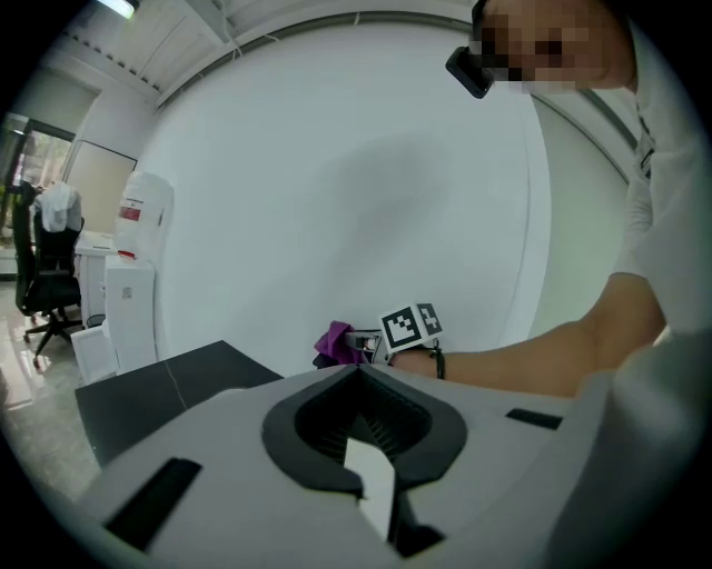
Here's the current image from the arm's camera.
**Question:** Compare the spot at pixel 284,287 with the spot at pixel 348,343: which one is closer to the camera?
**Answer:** The spot at pixel 348,343

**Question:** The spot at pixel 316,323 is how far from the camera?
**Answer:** Around 43.6 centimeters

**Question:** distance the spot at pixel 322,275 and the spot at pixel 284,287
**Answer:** Around 12.0 centimeters

